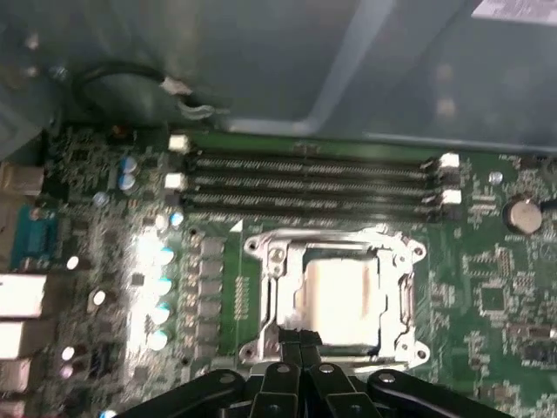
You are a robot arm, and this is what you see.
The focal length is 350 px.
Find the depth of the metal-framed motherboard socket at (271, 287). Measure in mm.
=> 183 mm.
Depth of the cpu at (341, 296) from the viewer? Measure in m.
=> 0.182 m.
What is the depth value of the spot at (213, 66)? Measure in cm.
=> 14.4 cm.
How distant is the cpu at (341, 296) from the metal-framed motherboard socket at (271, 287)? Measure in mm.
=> 38 mm.
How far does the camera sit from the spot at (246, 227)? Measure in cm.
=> 19.1 cm.
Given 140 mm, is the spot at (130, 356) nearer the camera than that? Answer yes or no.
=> No.
